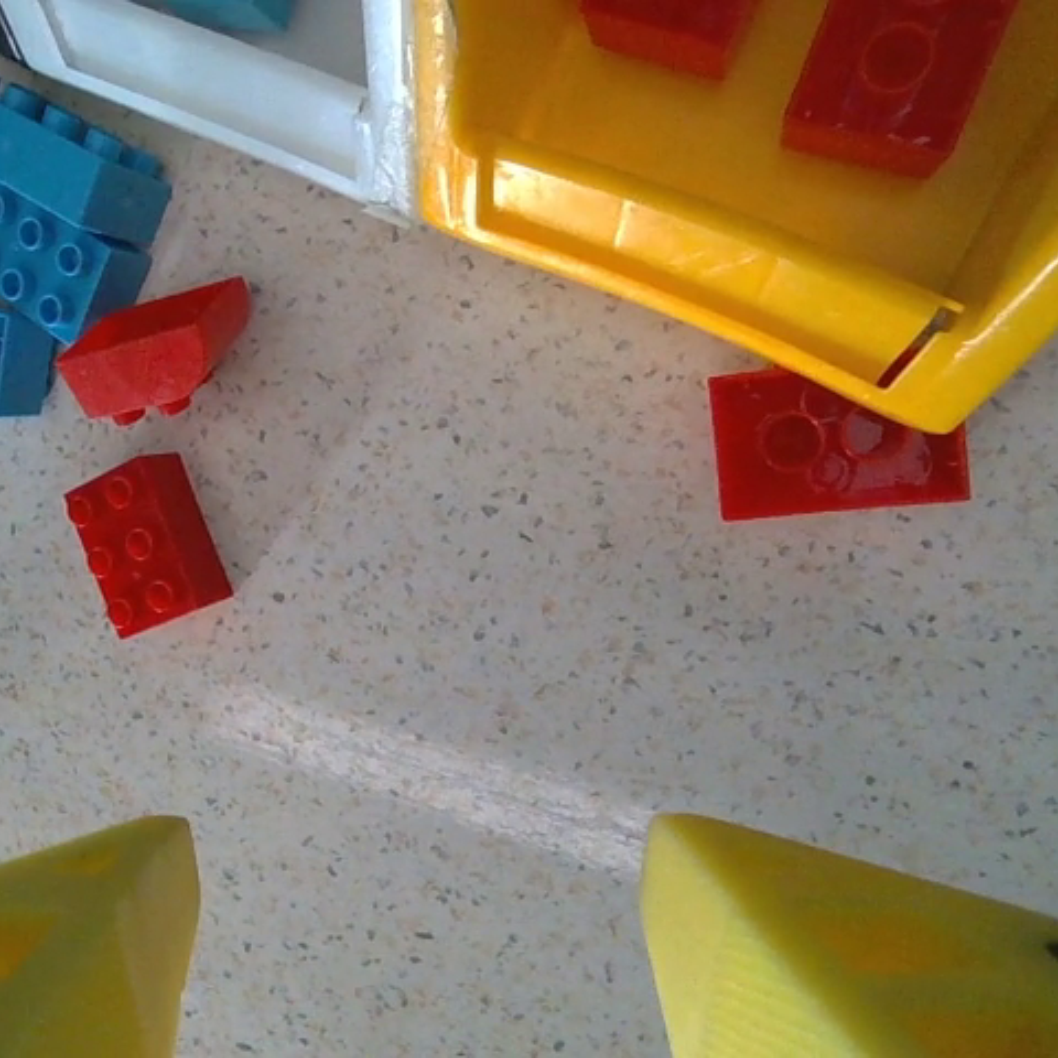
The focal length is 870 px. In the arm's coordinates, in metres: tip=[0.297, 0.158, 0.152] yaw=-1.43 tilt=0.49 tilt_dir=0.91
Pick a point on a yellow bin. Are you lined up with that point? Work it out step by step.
Yellow bin: at (688, 254)
Spot straight below the gripper: (606, 613)
Gap right in the image ≈ 0.022 m
Gap up in the image ≈ 0.081 m
Image right, in the arm's axes = (cos(yaw), sin(yaw)) = (cos(-1.43), sin(-1.43)) = (0.140, -0.990)
Image up, in the arm's axes = (-sin(yaw), cos(yaw)) = (0.990, 0.140)
Move = gap right × image right + gap up × image up = 0.022 × (0.140, -0.990) + 0.081 × (0.990, 0.140) = (0.083, -0.010) m
Target = tip + move = (0.297, 0.158) + (0.083, -0.010) = (0.380, 0.148) m
Length of the move = √(0.083² + (-0.010)²) = 0.084 m
Lined up (within 0.02 m)? 0.084 ≥ 0.02, so no
